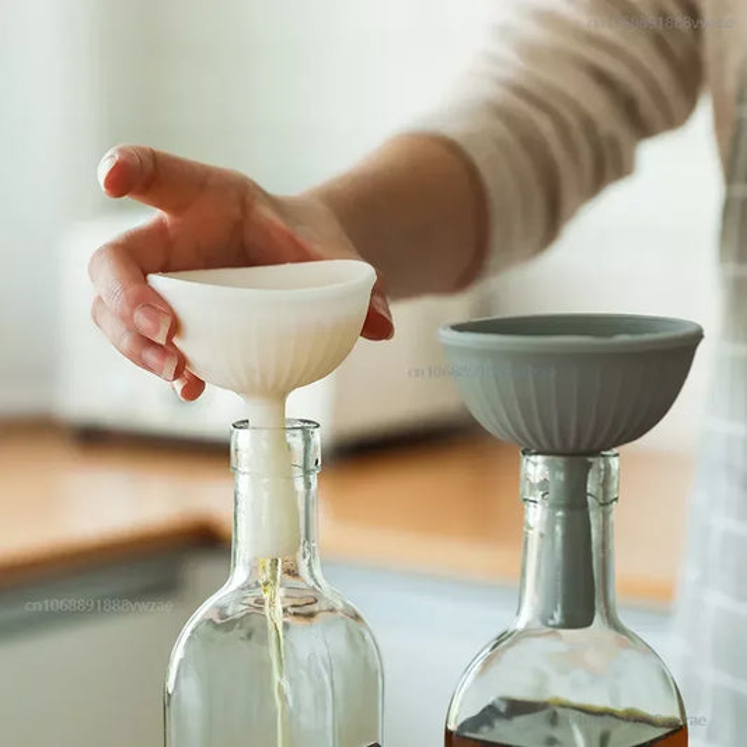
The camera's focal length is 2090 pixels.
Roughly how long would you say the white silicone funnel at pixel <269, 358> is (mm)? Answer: ~91 mm.
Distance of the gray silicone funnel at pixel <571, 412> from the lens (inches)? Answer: ~24.8 in.
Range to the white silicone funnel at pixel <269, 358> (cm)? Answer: ~65.4 cm.
